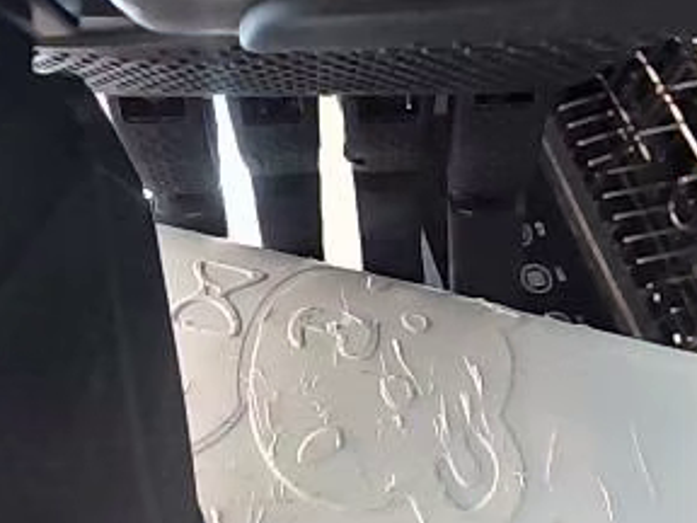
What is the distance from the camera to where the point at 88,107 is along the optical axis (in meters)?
0.060

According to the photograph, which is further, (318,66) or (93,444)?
(318,66)

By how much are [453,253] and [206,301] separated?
0.050 metres

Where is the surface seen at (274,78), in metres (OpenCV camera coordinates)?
(-0.009, -0.022, 0.085)

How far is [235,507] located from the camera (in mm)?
97

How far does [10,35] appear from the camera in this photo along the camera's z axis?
5.3cm

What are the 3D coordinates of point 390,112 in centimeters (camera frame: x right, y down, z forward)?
(0.8, -2.7, 12.8)

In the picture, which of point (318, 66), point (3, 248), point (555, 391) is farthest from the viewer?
point (555, 391)

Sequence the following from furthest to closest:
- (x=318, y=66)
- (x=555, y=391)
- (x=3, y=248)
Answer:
(x=555, y=391) > (x=318, y=66) > (x=3, y=248)

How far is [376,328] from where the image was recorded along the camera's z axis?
105mm

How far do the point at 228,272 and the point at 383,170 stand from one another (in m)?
0.043

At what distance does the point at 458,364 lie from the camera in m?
0.104

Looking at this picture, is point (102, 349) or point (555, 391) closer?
point (102, 349)

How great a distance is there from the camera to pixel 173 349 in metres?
0.071

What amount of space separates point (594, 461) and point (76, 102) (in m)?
0.083

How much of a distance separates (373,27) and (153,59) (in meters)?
0.033

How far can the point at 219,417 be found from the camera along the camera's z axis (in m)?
0.100

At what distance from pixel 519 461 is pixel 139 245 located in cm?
6.3

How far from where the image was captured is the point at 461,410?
102 millimetres

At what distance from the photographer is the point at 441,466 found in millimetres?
100

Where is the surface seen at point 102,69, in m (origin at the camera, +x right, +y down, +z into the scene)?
(-0.028, -0.022, 0.080)

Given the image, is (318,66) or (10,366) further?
(318,66)
